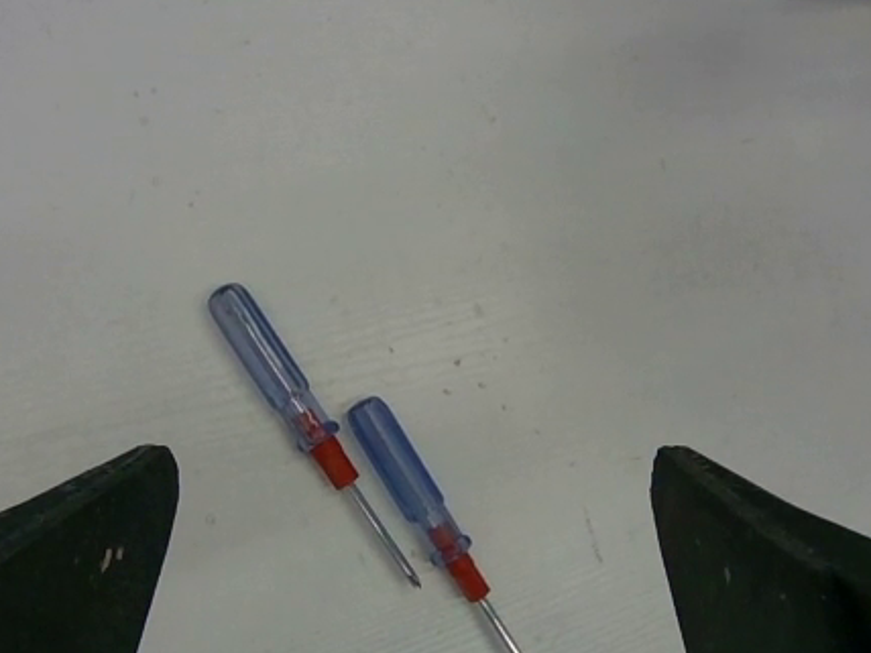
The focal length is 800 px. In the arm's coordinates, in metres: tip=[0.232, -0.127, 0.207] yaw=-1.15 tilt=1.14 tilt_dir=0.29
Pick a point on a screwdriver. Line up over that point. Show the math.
Screwdriver: pixel (230, 304)
Where the gripper would land: (296, 521)
Offset right in the picture ~ -0.033 m
Offset up in the picture ~ 0.092 m
Picture right, in the arm's axes = (cos(yaw), sin(yaw)) = (cos(-1.15), sin(-1.15)) = (0.408, -0.913)
Picture up, in the arm's axes = (-sin(yaw), cos(yaw)) = (0.913, 0.408)
Move = offset right * picture right + offset up * picture up = -0.033 * (0.408, -0.913) + 0.092 * (0.913, 0.408) = (0.071, 0.068) m
Target = tip + move = (0.232, -0.127) + (0.071, 0.068) = (0.303, -0.059) m
Distance to move = sqrt(0.071**2 + 0.068**2) = 0.098 m
Lined up to begin with (within 0.02 m)? 0.098 >= 0.02, so no
